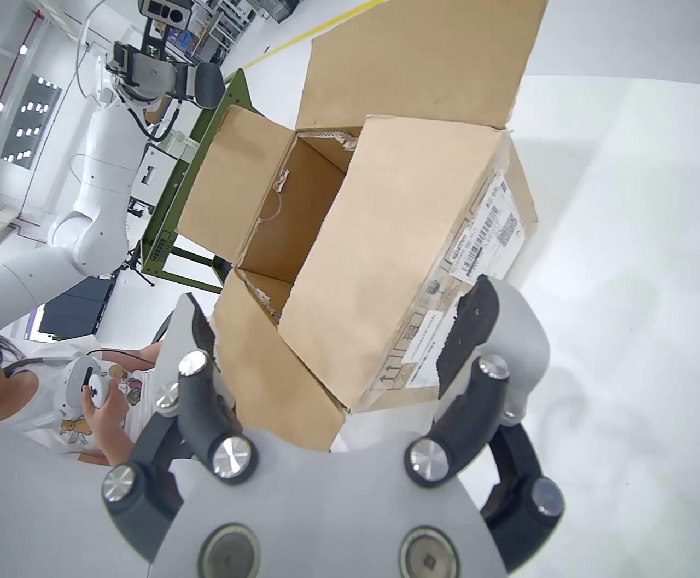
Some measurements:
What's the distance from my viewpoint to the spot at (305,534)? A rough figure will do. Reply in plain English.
46 millimeters or so.
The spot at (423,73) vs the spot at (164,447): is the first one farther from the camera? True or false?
True
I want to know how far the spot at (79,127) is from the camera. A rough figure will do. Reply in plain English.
4241 millimeters, roughly.
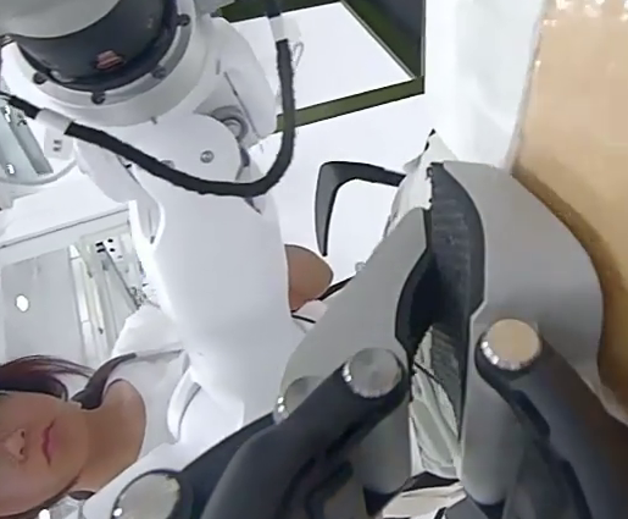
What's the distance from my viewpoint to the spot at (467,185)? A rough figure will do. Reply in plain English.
108 millimeters or so.
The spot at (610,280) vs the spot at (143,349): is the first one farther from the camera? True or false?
False
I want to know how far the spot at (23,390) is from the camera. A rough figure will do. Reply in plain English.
767 millimeters, roughly.
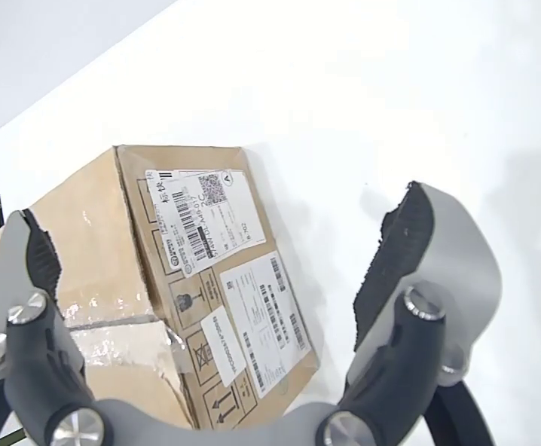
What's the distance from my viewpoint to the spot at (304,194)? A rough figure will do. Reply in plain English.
351 millimeters or so.
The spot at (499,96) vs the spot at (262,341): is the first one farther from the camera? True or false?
False
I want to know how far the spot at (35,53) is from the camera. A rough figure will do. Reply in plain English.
1690 millimeters, roughly.
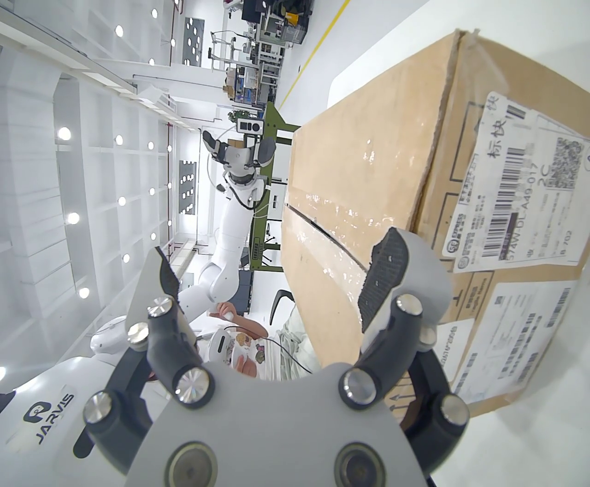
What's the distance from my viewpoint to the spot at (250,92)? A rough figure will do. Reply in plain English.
5060 millimeters or so.
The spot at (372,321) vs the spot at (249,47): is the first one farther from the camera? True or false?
False
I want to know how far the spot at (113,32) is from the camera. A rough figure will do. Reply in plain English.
3739 millimeters, roughly.
